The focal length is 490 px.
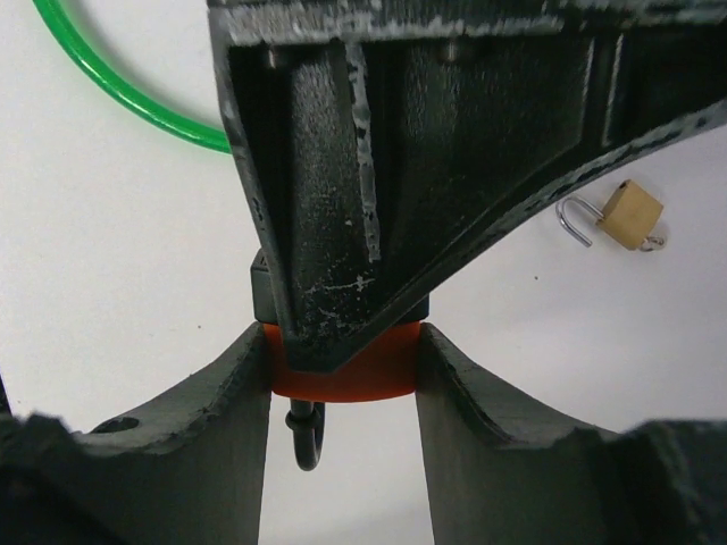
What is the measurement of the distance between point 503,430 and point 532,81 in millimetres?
54

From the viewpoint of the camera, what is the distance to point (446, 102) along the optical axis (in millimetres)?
84

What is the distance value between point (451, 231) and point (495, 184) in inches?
0.47

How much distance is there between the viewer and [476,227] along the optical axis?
0.297 ft

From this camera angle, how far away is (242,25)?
73mm

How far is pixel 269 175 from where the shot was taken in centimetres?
9.5

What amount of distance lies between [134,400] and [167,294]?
0.220 feet

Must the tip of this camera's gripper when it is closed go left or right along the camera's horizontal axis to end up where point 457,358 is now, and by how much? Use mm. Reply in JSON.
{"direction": "right", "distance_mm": 27}

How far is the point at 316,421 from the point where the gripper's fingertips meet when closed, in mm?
30

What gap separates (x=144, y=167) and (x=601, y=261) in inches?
11.86

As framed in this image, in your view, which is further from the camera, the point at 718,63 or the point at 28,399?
the point at 28,399

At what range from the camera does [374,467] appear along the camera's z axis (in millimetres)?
319

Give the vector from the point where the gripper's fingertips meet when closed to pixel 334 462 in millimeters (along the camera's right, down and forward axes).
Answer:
(-13, 104, 165)

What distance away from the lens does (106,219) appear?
279 millimetres

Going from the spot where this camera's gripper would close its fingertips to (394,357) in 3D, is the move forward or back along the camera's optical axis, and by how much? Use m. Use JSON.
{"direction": "back", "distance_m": 0.020}

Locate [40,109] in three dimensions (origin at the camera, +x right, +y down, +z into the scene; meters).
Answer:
(-0.183, -0.092, 0.268)

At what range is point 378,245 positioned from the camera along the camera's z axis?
9.9cm

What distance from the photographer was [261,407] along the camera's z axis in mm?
120

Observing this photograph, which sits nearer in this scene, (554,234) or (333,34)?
(333,34)

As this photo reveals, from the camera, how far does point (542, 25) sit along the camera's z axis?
0.216 ft

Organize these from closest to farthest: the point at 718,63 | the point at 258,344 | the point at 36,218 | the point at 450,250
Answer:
the point at 718,63 < the point at 450,250 < the point at 258,344 < the point at 36,218

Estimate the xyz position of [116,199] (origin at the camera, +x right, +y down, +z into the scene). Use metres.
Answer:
(-0.144, -0.043, 0.279)

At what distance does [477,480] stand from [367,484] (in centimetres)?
26.7

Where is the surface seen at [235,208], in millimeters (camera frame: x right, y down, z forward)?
(-77, -39, 292)

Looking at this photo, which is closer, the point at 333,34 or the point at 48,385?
the point at 333,34

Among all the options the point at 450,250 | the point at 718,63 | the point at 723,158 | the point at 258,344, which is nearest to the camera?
the point at 718,63

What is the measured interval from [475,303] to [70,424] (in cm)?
26.0
